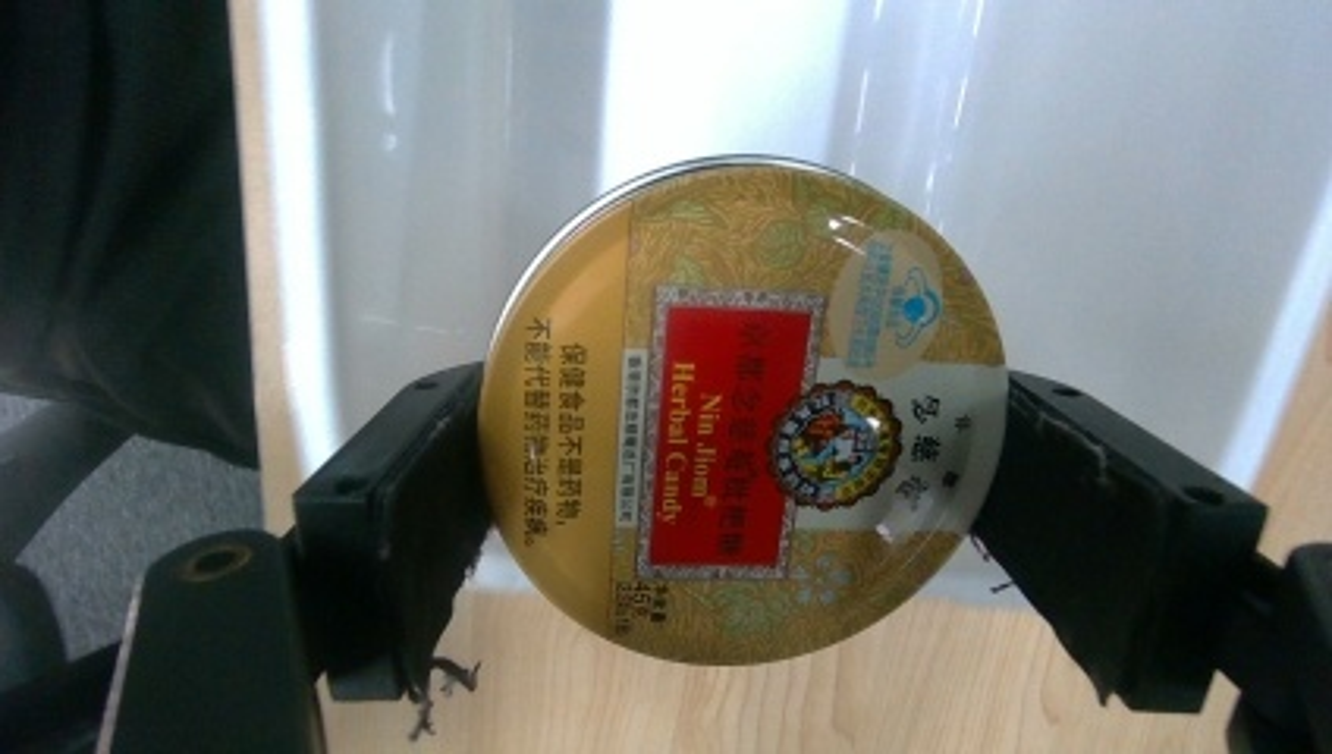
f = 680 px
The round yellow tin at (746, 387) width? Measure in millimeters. About 66 millimeters across.
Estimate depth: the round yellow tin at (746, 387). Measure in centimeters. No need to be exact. 8 centimeters or so.
